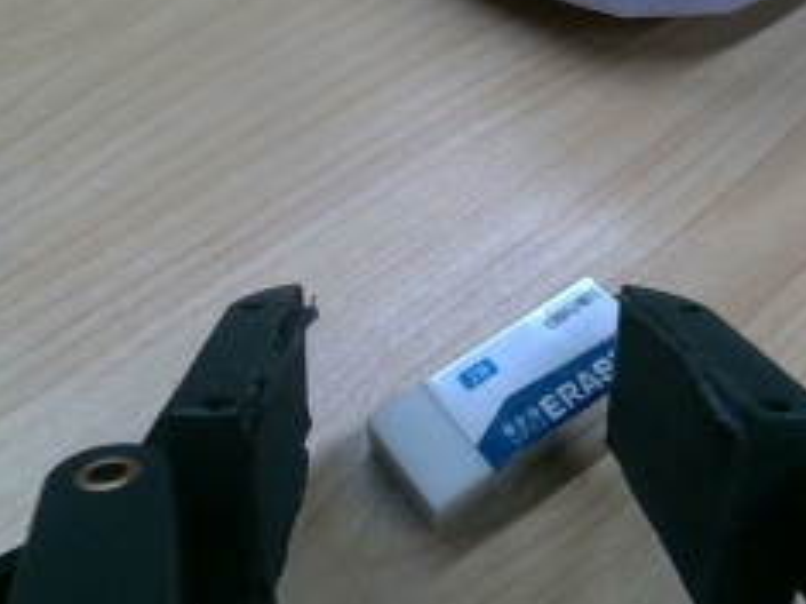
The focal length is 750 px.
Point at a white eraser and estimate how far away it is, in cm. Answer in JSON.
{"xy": [492, 406], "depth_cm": 10.5}
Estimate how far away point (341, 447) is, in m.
0.11
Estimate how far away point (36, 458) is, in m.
0.11
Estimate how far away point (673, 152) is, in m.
0.15
